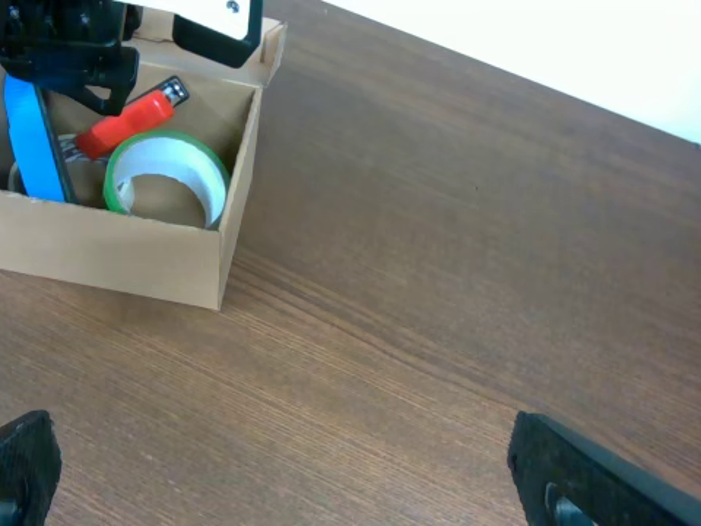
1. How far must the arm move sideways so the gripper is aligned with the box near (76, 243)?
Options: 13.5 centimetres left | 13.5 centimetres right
13.5 centimetres left
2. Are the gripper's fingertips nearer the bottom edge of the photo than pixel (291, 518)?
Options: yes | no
no
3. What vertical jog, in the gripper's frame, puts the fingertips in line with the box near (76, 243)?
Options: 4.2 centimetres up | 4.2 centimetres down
4.2 centimetres down
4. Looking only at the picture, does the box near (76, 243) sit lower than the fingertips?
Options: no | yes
no
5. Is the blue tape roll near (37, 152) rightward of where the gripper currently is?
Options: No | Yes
No
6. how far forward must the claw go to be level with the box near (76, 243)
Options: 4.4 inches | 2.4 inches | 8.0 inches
8.0 inches
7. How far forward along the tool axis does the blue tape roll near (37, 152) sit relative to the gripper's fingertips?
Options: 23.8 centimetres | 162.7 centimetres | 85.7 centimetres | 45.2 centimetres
23.8 centimetres
